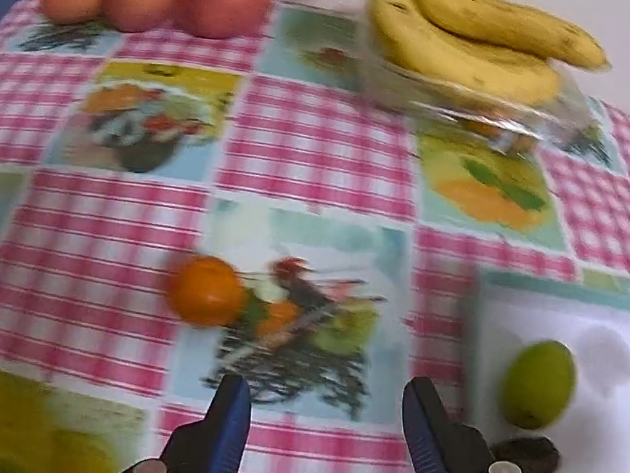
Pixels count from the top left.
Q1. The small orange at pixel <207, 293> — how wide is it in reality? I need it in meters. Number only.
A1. 0.036

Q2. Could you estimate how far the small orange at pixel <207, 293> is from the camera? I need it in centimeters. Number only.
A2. 19.9

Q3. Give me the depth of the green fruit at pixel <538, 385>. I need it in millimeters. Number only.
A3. 193

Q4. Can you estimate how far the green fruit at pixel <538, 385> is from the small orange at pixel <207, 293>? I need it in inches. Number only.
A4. 6.4

